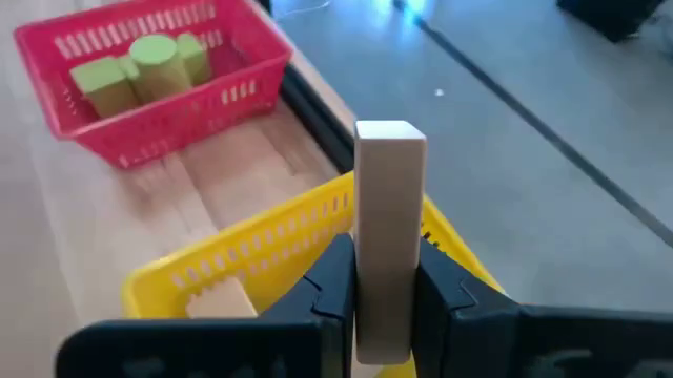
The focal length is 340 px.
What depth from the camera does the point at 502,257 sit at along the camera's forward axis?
1103mm

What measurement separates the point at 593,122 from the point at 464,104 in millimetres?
605

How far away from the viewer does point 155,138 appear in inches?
9.15

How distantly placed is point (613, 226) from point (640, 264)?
0.478 ft

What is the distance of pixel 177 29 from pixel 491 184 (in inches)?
46.95

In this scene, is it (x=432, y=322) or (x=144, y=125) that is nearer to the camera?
(x=432, y=322)

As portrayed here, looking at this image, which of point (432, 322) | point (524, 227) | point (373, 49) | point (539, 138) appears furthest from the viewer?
point (373, 49)

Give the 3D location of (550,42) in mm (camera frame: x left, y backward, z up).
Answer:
(-1104, -1773, 779)

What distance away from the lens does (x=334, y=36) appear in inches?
61.22

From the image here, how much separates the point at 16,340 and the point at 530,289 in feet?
3.913

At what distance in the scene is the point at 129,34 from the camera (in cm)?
26.6

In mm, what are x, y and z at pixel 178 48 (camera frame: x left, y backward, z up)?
(112, -232, 97)

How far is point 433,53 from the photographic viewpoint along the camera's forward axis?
5.216ft

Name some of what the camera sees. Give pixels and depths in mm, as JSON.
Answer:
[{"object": "yellow bin", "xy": [263, 261], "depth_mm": 197}, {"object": "red bin", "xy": [147, 78], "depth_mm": 234}, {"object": "plain tan bar", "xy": [389, 200], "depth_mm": 73}]

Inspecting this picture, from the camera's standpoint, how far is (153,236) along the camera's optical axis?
22.0 cm

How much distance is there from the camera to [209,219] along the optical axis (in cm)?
23.1

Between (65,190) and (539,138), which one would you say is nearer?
(65,190)

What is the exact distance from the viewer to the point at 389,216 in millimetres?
74
